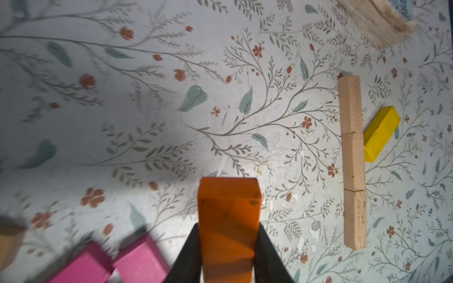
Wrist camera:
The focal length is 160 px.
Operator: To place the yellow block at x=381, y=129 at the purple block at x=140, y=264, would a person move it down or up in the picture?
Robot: Down
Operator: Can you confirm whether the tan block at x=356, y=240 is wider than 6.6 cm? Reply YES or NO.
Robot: NO
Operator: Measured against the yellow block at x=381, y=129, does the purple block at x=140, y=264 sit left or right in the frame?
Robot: Left
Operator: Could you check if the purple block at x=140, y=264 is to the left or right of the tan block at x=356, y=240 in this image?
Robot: Left
